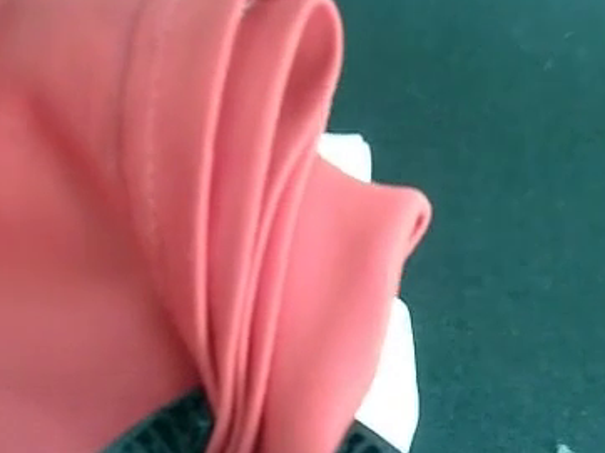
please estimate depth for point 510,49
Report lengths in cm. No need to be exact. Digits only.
32
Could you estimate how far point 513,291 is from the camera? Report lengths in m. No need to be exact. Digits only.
0.29
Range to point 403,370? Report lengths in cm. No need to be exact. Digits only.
27
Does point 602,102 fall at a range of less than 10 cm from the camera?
no
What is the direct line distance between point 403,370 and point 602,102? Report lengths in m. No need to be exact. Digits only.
0.15
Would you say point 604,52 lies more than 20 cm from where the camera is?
yes
